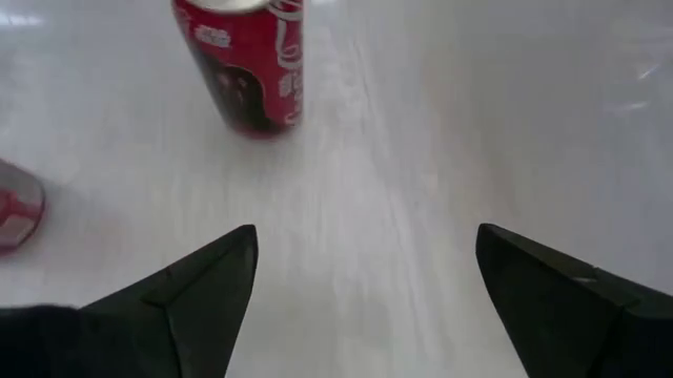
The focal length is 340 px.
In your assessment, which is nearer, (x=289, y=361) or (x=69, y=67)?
(x=289, y=361)

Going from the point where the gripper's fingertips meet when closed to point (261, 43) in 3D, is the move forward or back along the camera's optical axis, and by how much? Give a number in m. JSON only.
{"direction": "forward", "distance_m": 0.056}

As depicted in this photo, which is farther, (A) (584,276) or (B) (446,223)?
(B) (446,223)

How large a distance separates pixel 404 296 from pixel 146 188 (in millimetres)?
201

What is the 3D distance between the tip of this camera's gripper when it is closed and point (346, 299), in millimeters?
138

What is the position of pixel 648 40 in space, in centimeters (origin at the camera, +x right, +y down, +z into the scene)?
(30.0, -14.3, 32.7)

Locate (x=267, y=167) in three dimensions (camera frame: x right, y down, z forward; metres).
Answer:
(-0.053, -0.016, 0.261)

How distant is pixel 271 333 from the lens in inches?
8.85

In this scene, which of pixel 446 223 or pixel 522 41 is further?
pixel 522 41

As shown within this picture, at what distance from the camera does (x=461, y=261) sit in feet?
0.814

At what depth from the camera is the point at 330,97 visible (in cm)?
28.4

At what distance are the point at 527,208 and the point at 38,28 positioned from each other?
1.413 feet

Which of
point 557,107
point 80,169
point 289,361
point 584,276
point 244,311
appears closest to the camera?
point 584,276

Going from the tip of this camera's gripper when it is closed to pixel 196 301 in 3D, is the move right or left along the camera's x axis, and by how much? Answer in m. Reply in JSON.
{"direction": "left", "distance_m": 0.040}

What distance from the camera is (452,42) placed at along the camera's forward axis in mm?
311

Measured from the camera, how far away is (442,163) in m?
0.272

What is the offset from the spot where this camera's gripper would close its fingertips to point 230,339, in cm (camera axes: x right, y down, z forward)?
(-3.8, 2.1, -2.0)

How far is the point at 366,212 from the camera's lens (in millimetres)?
255

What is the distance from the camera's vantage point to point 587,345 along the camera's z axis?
0.065 meters

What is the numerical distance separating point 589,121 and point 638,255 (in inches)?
4.56

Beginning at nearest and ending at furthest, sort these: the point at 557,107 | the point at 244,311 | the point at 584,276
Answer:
the point at 584,276 < the point at 244,311 < the point at 557,107

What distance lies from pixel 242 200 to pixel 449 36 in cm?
23.6

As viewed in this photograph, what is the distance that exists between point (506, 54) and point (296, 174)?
0.224 meters

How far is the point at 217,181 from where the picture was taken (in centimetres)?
25.5

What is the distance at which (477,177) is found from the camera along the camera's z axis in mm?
270

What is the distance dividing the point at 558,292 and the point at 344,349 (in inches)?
7.06

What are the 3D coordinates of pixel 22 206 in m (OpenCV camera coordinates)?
(-0.194, 0.011, 0.209)
